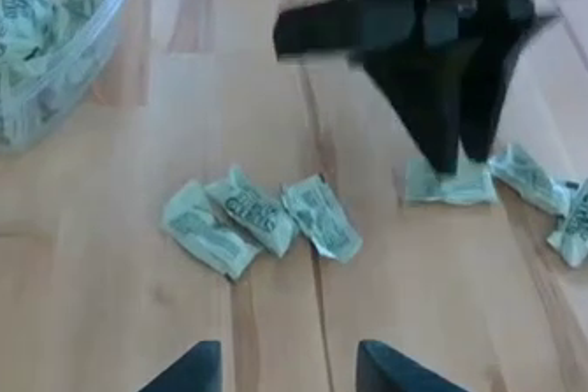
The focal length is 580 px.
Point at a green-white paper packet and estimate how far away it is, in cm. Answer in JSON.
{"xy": [253, 208], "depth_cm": 30.2}
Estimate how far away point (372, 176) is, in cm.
33.2
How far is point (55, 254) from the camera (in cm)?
28.6
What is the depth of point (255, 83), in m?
0.36
